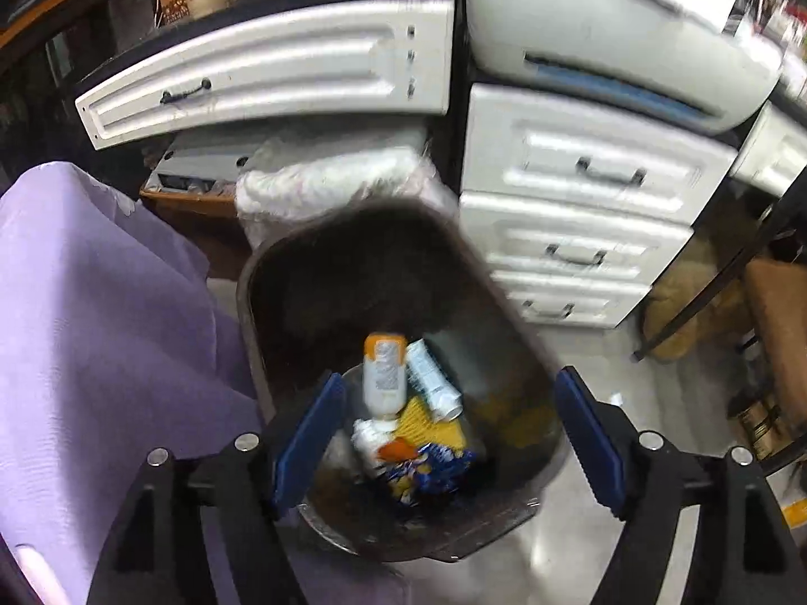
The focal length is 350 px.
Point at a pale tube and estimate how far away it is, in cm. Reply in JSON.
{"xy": [434, 382], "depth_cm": 48.2}
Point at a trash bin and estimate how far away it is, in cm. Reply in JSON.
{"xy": [315, 264], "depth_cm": 34.5}
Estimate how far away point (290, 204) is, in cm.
48.2
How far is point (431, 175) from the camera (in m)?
0.47
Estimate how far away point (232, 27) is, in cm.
28.0
